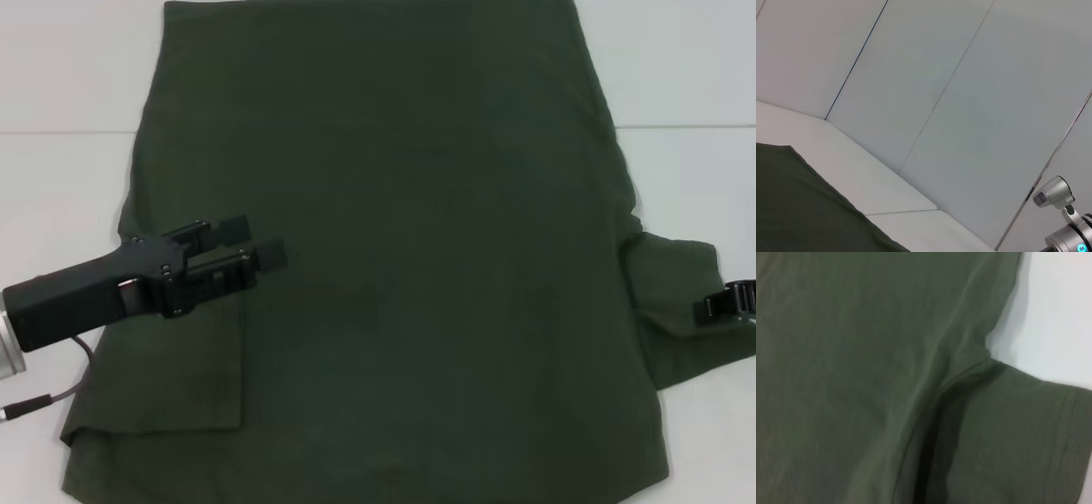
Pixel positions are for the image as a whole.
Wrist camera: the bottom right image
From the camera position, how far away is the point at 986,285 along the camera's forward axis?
28.2 centimetres

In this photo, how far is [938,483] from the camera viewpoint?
23.2 centimetres

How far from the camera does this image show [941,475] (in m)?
0.233

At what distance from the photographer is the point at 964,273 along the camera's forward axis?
294 millimetres

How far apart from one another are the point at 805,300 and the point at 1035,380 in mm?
217

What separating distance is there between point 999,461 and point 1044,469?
0.025 m

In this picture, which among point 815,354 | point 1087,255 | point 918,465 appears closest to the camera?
point 918,465

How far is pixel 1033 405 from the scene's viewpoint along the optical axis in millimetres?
232

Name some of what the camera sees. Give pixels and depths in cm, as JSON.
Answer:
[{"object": "sleeve hem", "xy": [1071, 453], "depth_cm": 21.4}]

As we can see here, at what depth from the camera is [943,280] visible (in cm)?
29.8

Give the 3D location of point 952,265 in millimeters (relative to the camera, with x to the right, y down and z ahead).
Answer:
(23, -91, 302)

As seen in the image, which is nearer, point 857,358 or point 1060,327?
point 1060,327

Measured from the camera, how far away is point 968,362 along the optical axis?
25.0cm

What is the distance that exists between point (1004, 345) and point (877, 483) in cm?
12.4

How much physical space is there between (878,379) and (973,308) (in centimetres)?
8.8

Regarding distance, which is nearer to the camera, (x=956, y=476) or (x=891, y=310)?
(x=956, y=476)

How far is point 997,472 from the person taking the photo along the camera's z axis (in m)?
0.223

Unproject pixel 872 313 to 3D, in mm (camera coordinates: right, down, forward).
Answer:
(-43, -53, 308)
